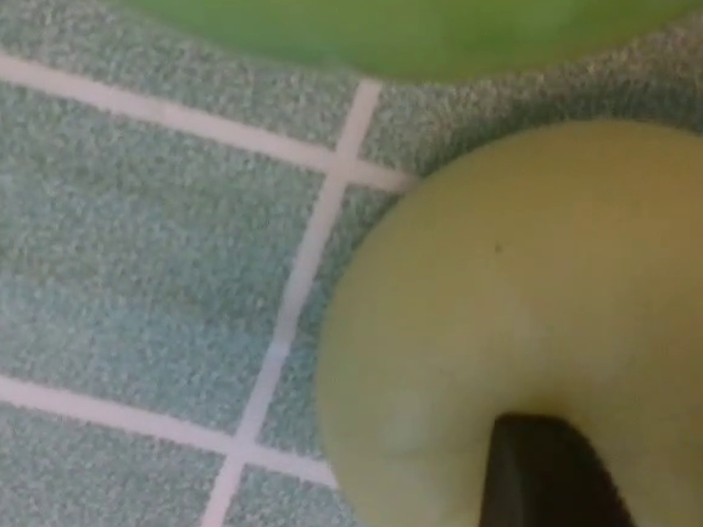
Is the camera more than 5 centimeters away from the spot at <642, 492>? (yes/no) yes
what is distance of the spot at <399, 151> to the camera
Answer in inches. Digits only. 5.2
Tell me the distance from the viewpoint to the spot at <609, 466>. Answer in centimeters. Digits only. 11.6
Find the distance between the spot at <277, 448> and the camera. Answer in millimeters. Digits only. 142
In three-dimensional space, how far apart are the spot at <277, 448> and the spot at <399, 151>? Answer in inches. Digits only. 1.6
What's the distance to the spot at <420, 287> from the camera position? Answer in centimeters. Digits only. 11.8
